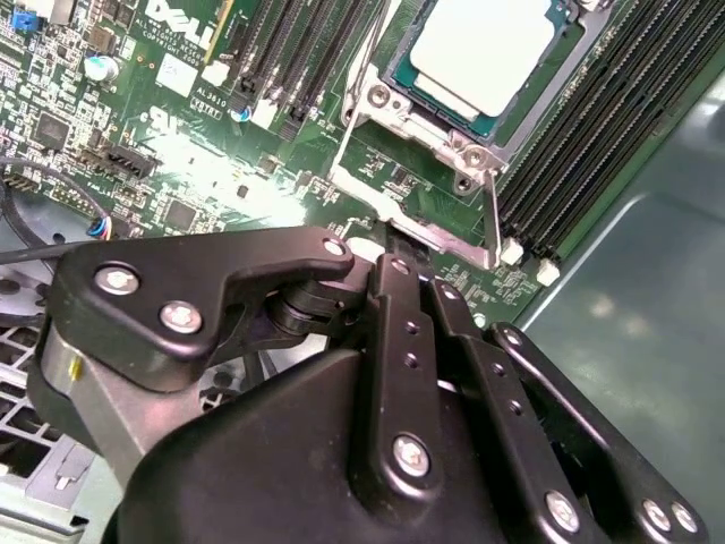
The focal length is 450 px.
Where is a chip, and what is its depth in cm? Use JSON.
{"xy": [51, 130], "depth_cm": 18.0}
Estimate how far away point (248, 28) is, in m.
0.161
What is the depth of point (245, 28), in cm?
15.8
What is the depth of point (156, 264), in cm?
7.8
